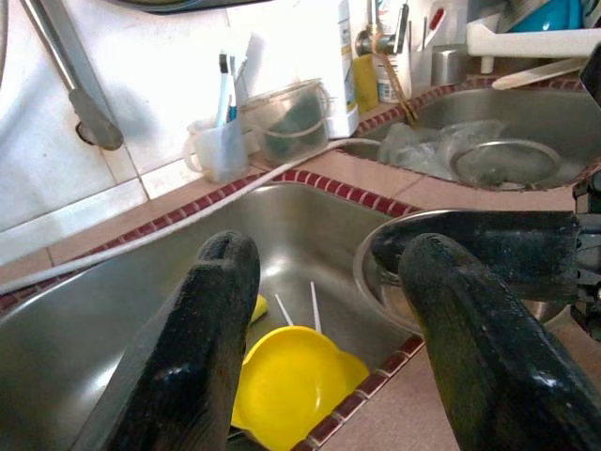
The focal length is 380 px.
The bowl located at x=286, y=385 closer than the spot at x=416, y=434? Yes or no?

No.

Which of the two, the spot at x=38, y=91 or the spot at x=264, y=422, is further from the camera? Answer in a sentence.

Of the two, the spot at x=38, y=91 and the spot at x=264, y=422, the farther is the spot at x=38, y=91.

How far is the spot at x=232, y=77 from me, looking through this camera? (Unit: centimeters) Round it. Answer in a sentence.

From where the picture was taken, the spot at x=232, y=77 is about 45 centimeters away.

Which is nearer to the camera, would you say: the spot at x=23, y=104 or the spot at x=364, y=113? Answer in a sentence.

Out of the spot at x=23, y=104 and the spot at x=364, y=113, closest to the camera is the spot at x=23, y=104.

What's the camera's distance to the spot at x=372, y=109? (Unit: centimeters) Round it. Answer in a sentence.

In camera coordinates, the spot at x=372, y=109 has a depth of 70 centimeters.

